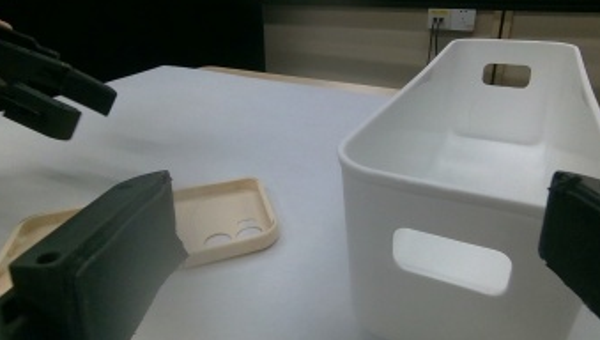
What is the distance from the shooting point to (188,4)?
1.573 meters

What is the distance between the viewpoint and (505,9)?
1001 mm

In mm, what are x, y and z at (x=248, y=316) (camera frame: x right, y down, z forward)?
(-27, 77, 207)

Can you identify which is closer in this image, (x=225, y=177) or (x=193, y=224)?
(x=193, y=224)

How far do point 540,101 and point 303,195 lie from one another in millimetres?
230

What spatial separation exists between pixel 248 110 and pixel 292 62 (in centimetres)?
142.8

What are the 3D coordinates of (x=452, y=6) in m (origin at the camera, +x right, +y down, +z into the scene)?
(0.441, -0.474, 1.072)

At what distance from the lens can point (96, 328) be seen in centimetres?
6.3

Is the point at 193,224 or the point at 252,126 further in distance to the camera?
the point at 252,126

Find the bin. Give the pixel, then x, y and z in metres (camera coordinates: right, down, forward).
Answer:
[441, 300], at (0.055, 0.051, 0.148)

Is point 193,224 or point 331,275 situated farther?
point 193,224

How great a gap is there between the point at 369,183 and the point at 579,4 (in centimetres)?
109.6

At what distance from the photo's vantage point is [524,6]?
3.181 ft

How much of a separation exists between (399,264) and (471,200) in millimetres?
44

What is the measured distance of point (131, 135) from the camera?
0.441 m

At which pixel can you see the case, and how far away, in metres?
(204, 220), 0.283 metres

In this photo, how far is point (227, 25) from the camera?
5.000ft

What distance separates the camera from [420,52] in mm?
1491

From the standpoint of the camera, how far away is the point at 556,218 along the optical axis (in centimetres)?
8.4
